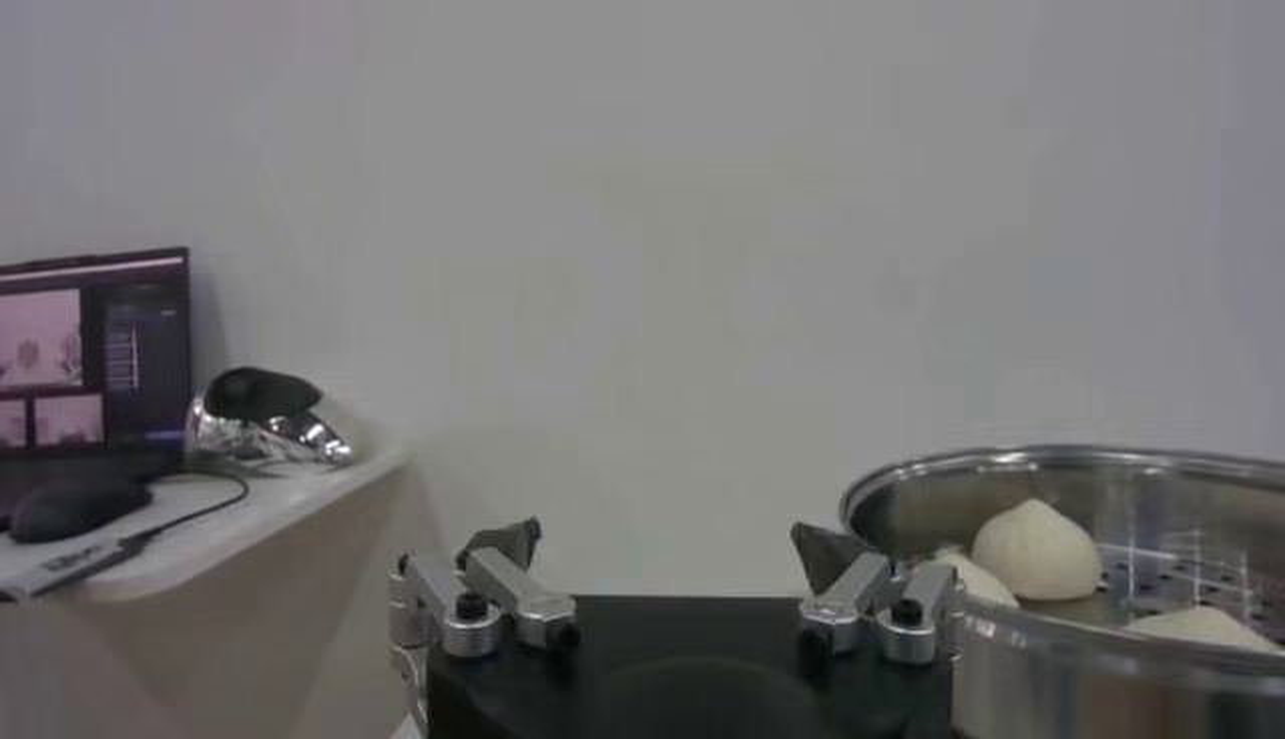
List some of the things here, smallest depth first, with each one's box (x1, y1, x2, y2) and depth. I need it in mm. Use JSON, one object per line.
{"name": "white steamed bun", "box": [934, 550, 1018, 606], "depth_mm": 367}
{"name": "white steamed bun", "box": [972, 498, 1102, 600], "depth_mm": 419}
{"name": "stainless steel steamer pot", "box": [841, 446, 1285, 739], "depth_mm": 445}
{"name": "black computer mouse", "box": [10, 480, 153, 542], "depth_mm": 563}
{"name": "black and silver object", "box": [185, 367, 357, 468], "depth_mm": 716}
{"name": "black laptop", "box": [0, 247, 193, 530], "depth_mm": 817}

